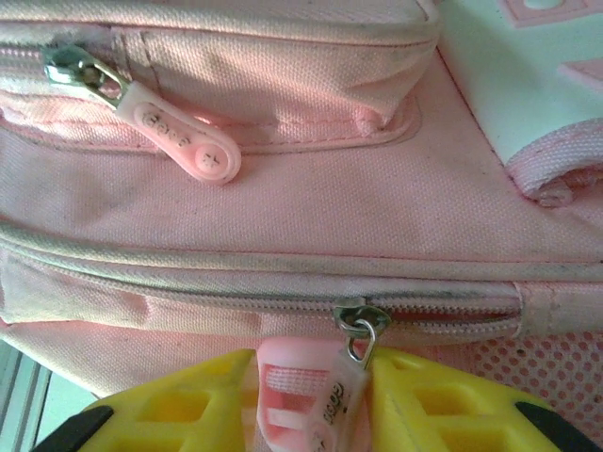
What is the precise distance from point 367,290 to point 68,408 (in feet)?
0.935

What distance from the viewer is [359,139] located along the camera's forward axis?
9.3cm

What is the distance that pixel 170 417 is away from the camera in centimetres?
7.2

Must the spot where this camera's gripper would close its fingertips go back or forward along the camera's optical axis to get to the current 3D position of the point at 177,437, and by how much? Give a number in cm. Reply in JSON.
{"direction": "back", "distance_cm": 3.5}

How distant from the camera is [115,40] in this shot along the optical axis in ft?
0.243

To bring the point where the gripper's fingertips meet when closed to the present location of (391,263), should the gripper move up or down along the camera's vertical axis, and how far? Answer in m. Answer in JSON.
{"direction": "up", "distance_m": 0.027}

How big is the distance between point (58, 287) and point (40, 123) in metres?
0.044

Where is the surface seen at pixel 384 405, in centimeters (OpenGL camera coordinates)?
(1.6, -3.3, -7.0)

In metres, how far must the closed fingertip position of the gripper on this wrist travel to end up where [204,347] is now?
0.030

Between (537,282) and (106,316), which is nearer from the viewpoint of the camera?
(537,282)

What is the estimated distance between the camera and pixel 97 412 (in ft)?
0.205

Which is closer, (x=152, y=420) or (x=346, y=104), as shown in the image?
(x=152, y=420)

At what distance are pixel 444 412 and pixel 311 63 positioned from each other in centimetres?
7.5

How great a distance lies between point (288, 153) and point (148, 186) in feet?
0.118

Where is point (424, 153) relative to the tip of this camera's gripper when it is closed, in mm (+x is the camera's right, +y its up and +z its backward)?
(29, 54, -1)

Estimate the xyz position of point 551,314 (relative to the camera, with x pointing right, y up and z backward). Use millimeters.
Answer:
(54, -18, -79)

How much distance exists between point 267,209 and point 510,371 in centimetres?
6.9

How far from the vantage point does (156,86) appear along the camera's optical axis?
8.1cm

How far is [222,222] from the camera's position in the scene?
3.43 inches

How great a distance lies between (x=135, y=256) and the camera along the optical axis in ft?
0.278

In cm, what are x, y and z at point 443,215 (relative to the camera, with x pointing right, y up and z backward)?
(3.2, 0.3, -8.4)

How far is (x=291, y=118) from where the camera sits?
3.54 inches

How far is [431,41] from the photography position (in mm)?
86
